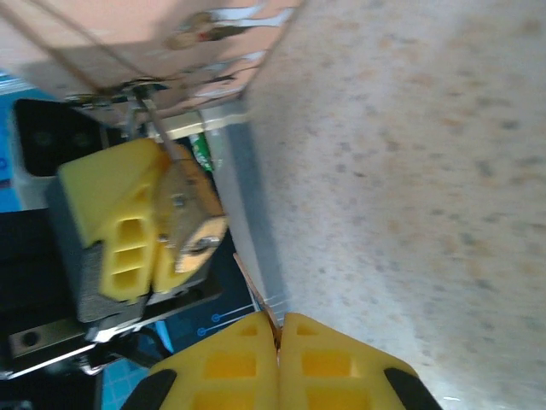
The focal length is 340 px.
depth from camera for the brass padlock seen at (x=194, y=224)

10.1 centimeters

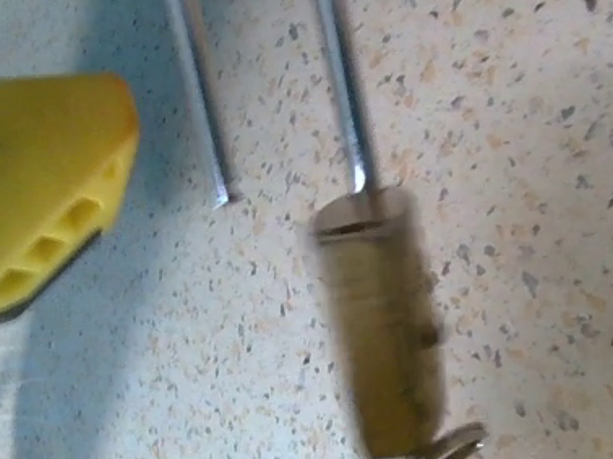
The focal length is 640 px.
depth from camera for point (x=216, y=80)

19.3 centimeters

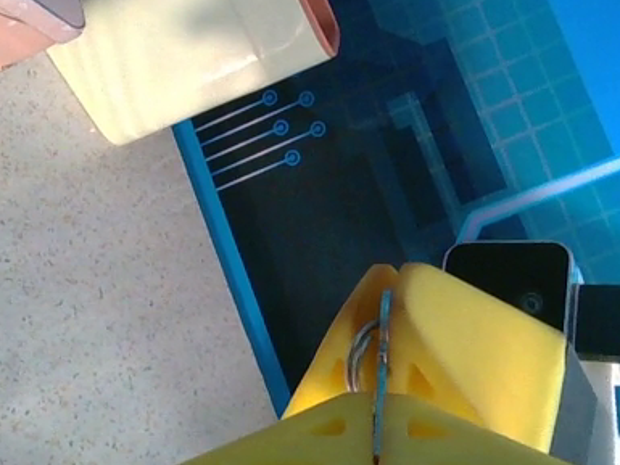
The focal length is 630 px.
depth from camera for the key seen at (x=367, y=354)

10.2 centimeters

